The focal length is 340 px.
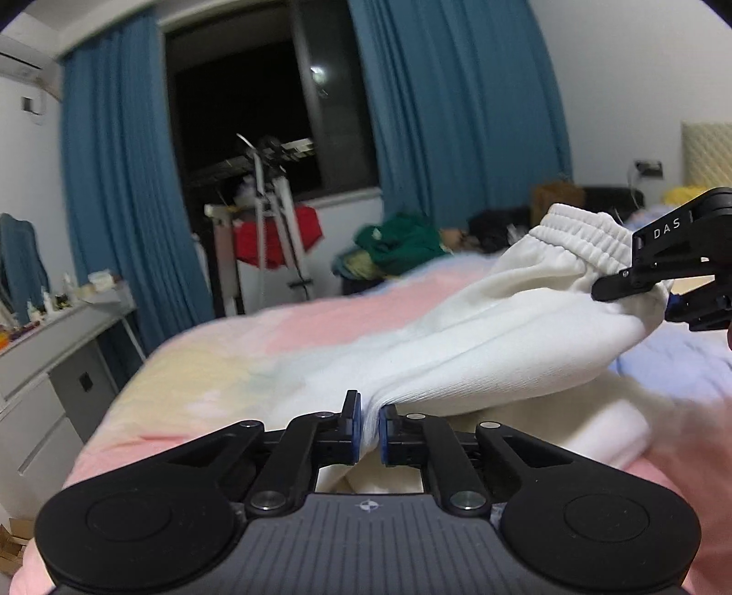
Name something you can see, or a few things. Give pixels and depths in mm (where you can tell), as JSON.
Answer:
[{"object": "pastel bedspread", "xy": [283, 338], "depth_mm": 597}, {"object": "black night window", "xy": [256, 105]}]

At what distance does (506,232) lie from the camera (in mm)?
1494

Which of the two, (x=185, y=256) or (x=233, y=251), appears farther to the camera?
(x=185, y=256)

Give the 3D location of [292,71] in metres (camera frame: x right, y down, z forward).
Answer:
(-0.487, -1.562, 1.697)

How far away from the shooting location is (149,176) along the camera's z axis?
1.559 metres

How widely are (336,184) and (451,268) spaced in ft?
4.790

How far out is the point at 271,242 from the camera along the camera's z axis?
4.738 feet

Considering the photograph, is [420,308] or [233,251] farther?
[233,251]

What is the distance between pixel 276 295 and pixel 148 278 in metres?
0.833

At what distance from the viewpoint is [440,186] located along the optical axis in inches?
71.85

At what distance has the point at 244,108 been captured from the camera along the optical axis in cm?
176.2

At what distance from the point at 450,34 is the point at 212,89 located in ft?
5.054

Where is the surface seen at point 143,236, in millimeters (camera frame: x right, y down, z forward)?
(-1316, -487, 1641)

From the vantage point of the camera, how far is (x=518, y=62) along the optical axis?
5.153 feet

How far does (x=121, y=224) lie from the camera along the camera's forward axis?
160.6cm

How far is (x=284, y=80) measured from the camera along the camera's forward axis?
5.627 feet

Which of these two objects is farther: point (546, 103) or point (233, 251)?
point (546, 103)

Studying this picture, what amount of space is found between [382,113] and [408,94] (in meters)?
0.218
